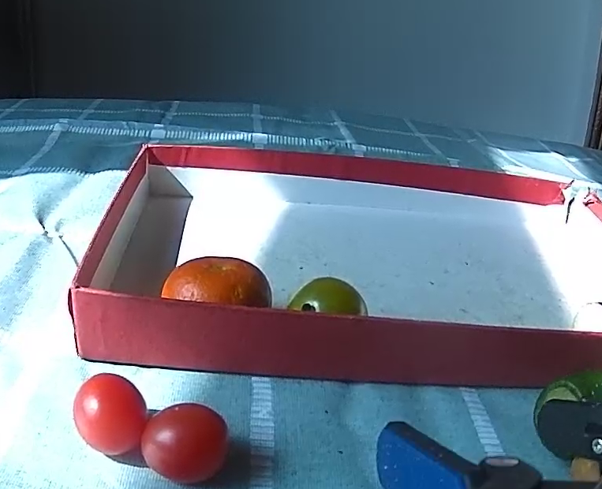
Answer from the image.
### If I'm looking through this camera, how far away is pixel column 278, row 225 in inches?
14.2 in

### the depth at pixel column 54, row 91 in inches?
50.2 in

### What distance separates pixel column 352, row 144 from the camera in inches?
21.7 in

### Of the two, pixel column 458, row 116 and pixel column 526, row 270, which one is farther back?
Pixel column 458, row 116

